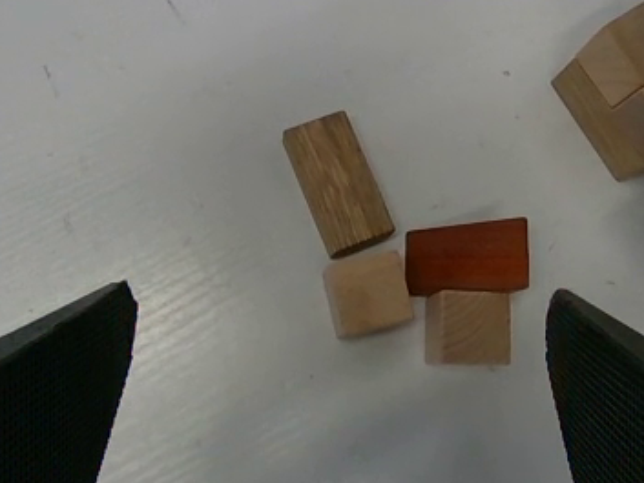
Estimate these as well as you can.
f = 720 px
In terms of the image's left and right, which way does the reddish-brown block at column 482, row 256 go to reach the tan cube at column 369, row 296?
a: left
b: right
=> a
Determine whether a 4.6 cm forward translation of the gripper leaves the fingertips short of the point level with the tan cube at column 369, row 296.
a: Yes
b: No
=> a
